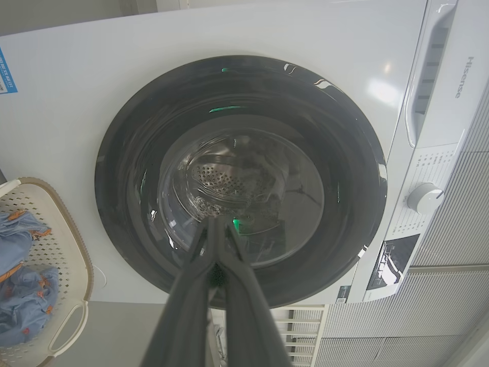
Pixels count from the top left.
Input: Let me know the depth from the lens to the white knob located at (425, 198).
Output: In this image, the depth of the white knob located at (425, 198) is roughly 15.8 inches.
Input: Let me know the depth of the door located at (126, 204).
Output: In this image, the depth of the door located at (126, 204) is roughly 16.5 inches.
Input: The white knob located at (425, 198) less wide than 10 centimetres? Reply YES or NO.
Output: YES.
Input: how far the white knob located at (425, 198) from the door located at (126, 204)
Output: The straight-line distance between the white knob located at (425, 198) and the door located at (126, 204) is 19.4 inches.
